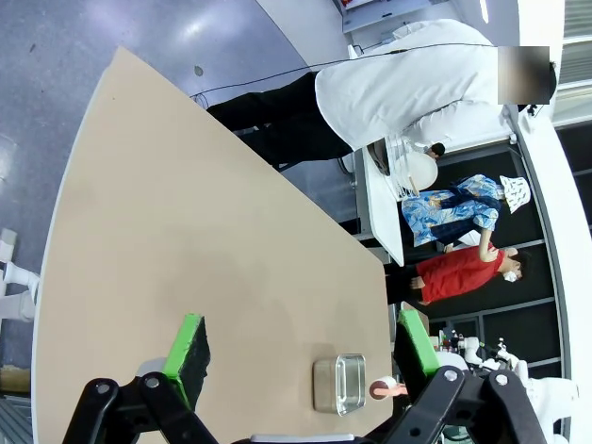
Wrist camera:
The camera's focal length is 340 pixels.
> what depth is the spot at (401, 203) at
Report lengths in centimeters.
approx. 219 cm
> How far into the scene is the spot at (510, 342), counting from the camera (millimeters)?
approx. 3587 mm
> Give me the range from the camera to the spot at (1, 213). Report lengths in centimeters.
approx. 77 cm
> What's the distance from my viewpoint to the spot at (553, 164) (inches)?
approx. 146 in
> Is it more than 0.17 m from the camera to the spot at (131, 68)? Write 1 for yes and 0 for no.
1
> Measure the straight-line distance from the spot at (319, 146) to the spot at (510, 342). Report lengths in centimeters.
approx. 402 cm
